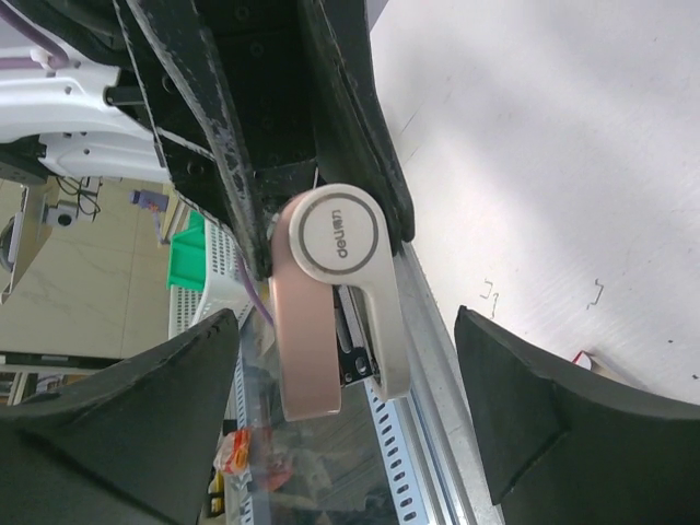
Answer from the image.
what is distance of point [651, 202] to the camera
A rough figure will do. 25 centimeters
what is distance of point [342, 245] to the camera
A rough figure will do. 11 centimeters
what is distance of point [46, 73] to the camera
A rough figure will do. 29 centimeters
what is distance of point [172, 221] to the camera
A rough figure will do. 229 centimeters
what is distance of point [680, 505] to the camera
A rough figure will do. 5 centimeters
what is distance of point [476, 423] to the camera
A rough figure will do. 13 centimeters
